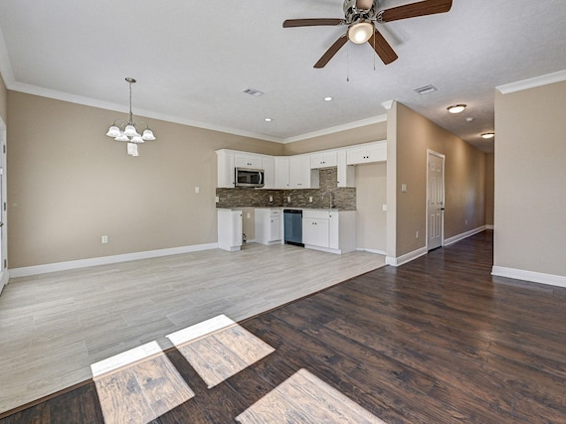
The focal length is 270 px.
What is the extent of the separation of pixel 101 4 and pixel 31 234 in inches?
134

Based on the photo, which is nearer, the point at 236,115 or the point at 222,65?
the point at 222,65

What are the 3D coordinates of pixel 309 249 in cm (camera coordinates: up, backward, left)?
(-81, -586, -60)

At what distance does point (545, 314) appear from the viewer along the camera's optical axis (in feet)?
8.38

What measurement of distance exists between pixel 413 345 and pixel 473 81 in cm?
350

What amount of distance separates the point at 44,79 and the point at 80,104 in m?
0.65

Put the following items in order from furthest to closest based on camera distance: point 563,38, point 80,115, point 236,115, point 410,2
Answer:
point 236,115 > point 80,115 > point 563,38 > point 410,2

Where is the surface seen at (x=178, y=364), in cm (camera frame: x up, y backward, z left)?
(-104, -189, 71)

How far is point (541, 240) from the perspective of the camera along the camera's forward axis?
137 inches

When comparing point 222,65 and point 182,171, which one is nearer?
point 222,65

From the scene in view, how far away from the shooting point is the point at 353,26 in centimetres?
209

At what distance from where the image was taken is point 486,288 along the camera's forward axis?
3.31m

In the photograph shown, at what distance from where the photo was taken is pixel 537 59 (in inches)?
116

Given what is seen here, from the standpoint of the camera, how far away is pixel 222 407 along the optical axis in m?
1.50

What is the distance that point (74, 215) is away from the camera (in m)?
4.36

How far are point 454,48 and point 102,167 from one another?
5.19 m

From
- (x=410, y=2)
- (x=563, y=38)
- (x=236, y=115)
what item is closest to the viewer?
(x=410, y=2)

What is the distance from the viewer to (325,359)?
192 centimetres

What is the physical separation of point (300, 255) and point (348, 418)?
3878 millimetres

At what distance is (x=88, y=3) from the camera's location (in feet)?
7.48

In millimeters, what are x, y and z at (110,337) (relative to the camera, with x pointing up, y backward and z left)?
(-1025, -2285, 1402)

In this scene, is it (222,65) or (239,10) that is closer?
(239,10)

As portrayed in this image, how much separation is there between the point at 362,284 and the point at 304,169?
3507mm
